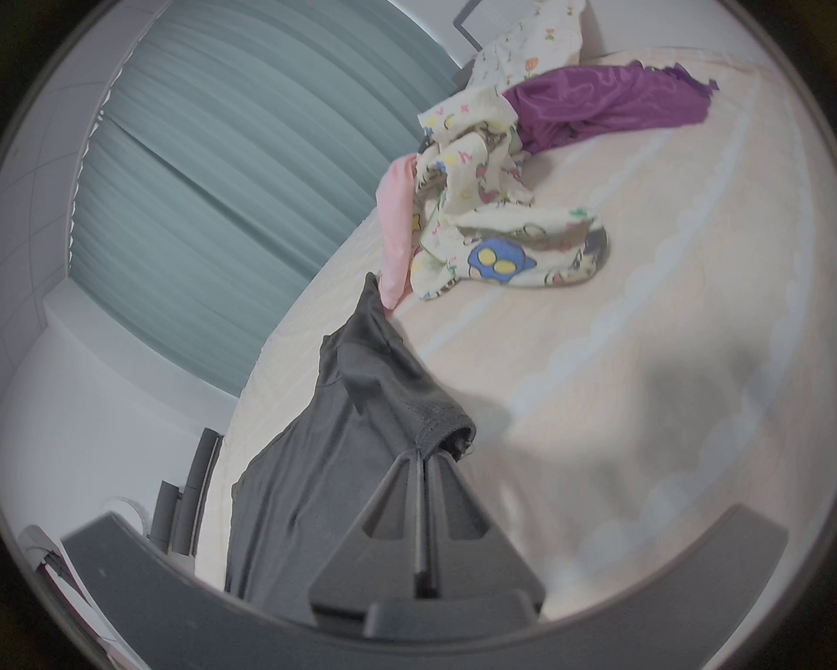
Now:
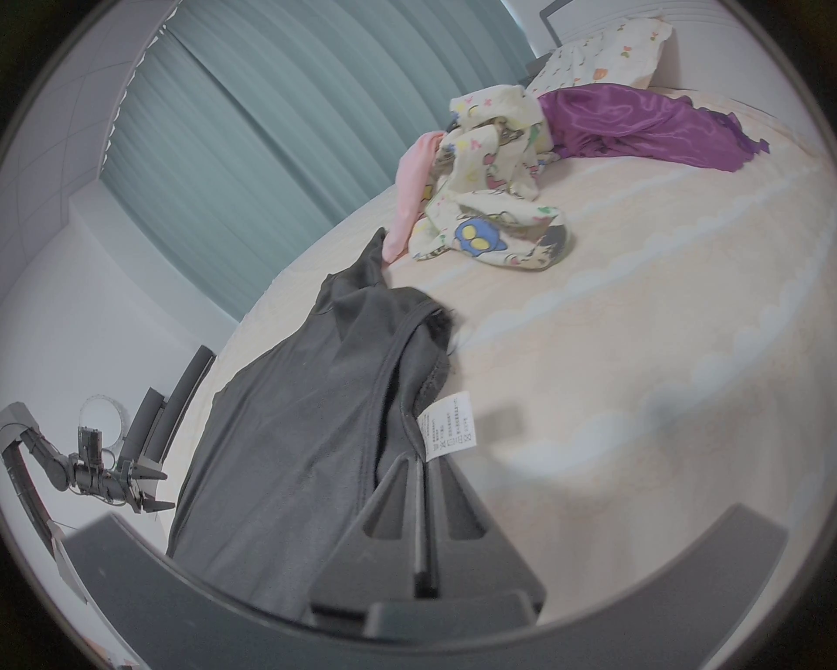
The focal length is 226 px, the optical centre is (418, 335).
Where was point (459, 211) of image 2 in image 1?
[461, 235]
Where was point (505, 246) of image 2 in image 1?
[534, 263]
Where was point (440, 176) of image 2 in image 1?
[426, 202]
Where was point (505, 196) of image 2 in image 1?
[514, 207]
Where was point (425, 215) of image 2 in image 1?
[421, 248]
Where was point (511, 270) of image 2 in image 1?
[552, 288]
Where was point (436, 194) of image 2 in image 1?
[428, 222]
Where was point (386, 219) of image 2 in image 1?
[366, 261]
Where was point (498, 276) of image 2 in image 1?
[540, 300]
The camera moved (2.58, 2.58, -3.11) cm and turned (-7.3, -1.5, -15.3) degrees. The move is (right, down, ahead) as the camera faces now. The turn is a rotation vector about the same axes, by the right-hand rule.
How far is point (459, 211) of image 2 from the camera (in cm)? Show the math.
In image 1: (461, 235)
Lens distortion: too large to triangulate
Depth by eye ≈ 19.0 cm
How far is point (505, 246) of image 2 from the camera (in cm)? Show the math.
In image 1: (534, 263)
Lens distortion: too large to triangulate
Depth by eye ≈ 15.7 cm
